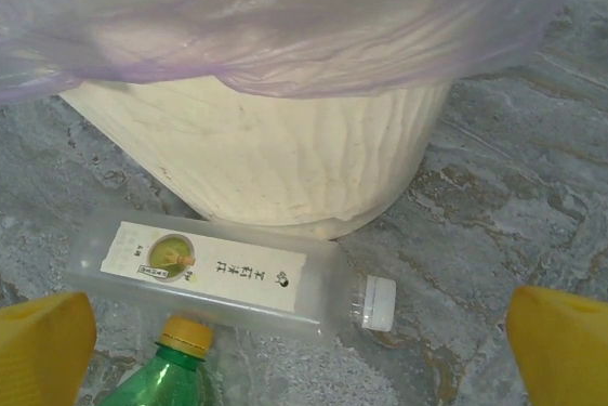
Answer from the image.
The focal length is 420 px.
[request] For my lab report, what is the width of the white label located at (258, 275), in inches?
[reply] Approx. 1.3 inches.
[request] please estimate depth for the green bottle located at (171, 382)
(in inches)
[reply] Approx. 9.3 inches.
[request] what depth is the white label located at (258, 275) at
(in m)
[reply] Approx. 0.242 metres.
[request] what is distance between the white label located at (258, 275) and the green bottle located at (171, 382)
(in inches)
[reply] Approx. 3.0 inches.
